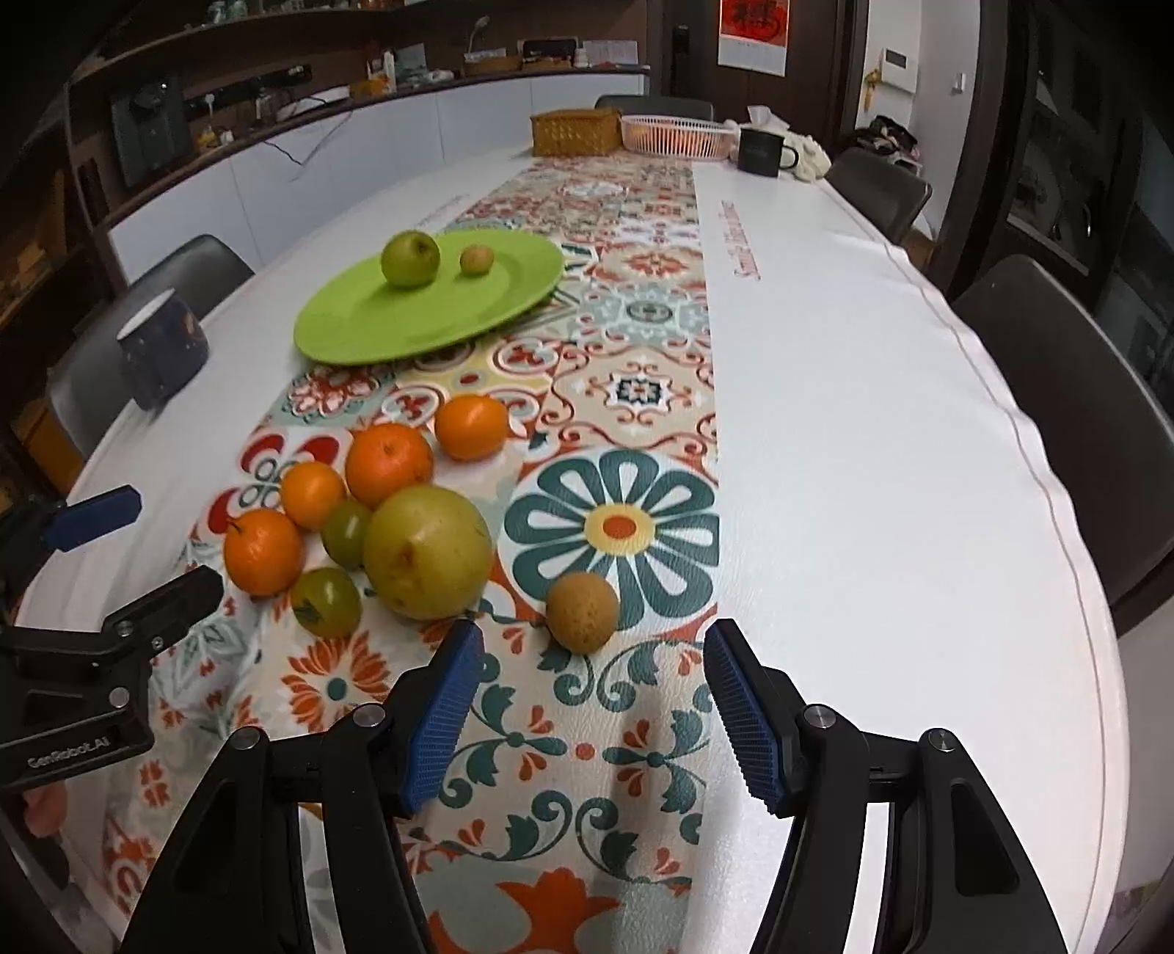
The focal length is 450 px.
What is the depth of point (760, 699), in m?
0.082
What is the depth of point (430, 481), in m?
0.192
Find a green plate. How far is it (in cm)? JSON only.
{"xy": [356, 319], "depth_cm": 29.9}
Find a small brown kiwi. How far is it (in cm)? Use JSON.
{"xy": [580, 601], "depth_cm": 14.6}
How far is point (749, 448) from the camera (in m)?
0.217
